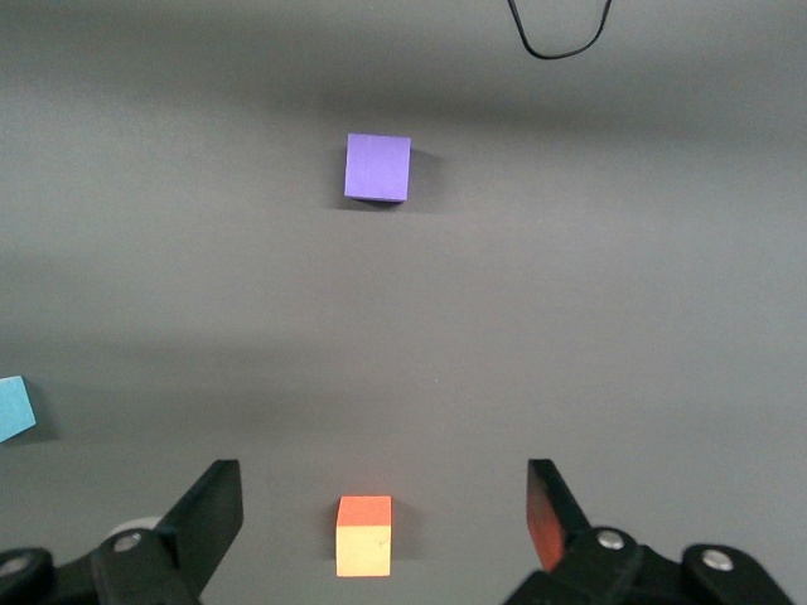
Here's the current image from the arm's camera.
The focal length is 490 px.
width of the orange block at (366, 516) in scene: 5.9 cm
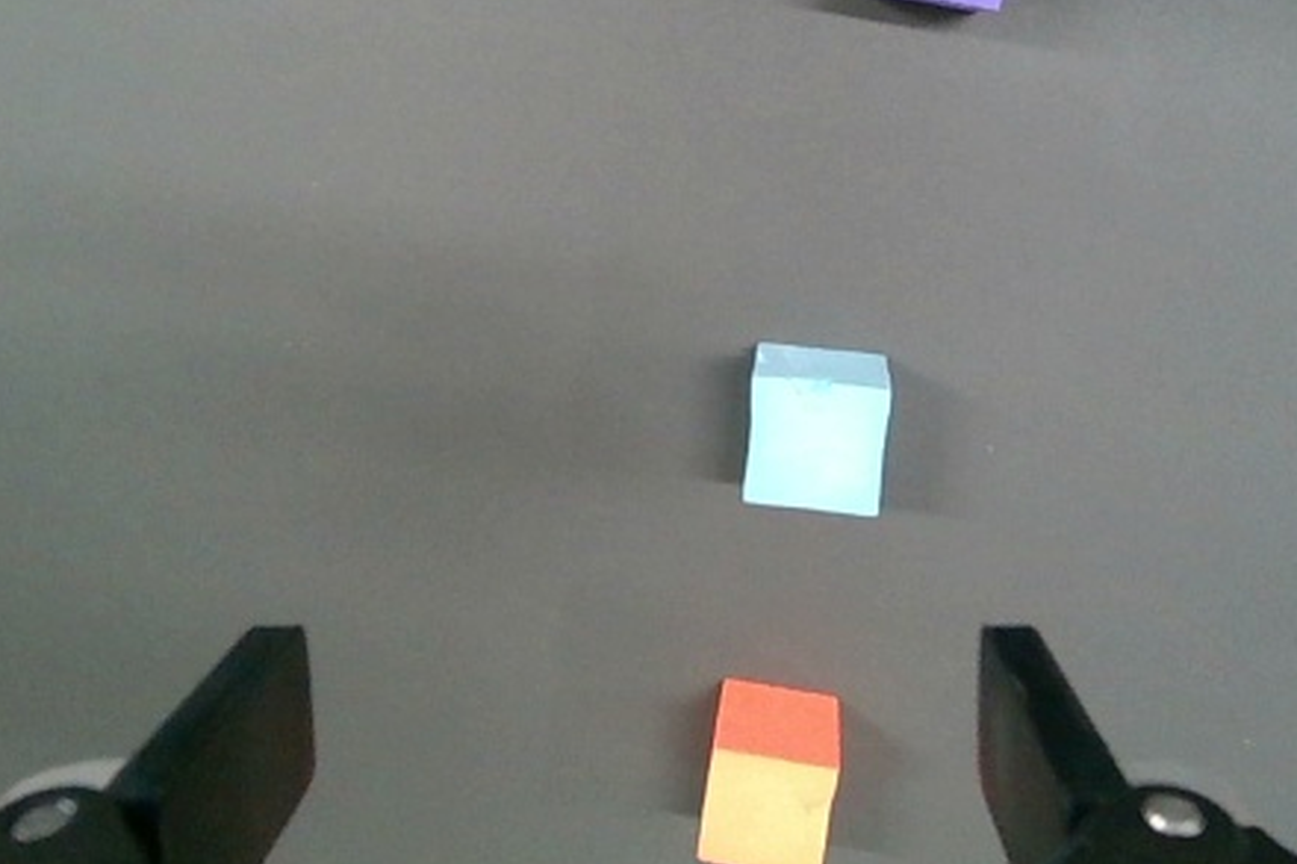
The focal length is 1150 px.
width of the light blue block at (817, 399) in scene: 5.8 cm
